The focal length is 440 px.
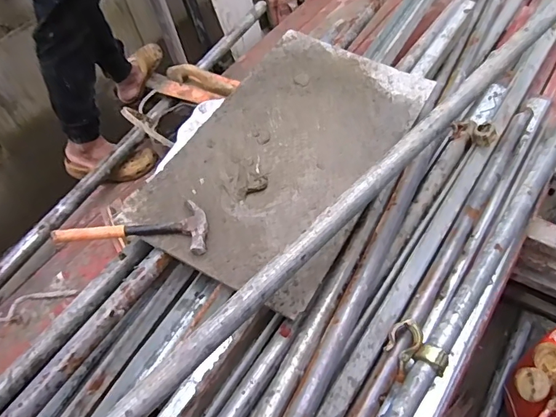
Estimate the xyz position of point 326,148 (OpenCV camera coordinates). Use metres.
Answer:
(0.118, -0.139, 1.063)

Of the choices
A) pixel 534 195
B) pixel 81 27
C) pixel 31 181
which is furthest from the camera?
pixel 31 181

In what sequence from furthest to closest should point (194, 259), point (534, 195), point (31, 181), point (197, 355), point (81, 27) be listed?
point (31, 181) → point (81, 27) → point (534, 195) → point (194, 259) → point (197, 355)

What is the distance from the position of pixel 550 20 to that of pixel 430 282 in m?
0.69

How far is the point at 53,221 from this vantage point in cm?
130.7

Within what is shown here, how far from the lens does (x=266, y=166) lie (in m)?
1.05

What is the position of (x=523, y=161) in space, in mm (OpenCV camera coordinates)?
(688, -129, 1203)

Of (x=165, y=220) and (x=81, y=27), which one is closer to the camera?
(x=165, y=220)

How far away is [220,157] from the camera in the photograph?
1.07 meters

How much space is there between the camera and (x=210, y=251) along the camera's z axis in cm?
93.0

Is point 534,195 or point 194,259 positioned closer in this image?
point 194,259

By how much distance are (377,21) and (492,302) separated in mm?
1288

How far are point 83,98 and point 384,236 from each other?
0.93m

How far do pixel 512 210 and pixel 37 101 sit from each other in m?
1.68

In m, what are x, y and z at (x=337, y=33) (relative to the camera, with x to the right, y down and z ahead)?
(0.181, -0.513, 1.349)

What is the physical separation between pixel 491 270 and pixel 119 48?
1.39 m

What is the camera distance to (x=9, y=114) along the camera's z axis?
1715 mm

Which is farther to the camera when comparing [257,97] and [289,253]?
[257,97]

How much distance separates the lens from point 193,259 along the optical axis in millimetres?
919

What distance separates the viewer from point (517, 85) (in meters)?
1.32

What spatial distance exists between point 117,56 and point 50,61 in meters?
0.36

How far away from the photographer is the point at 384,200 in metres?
1.04

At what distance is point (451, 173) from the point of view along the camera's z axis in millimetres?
1130
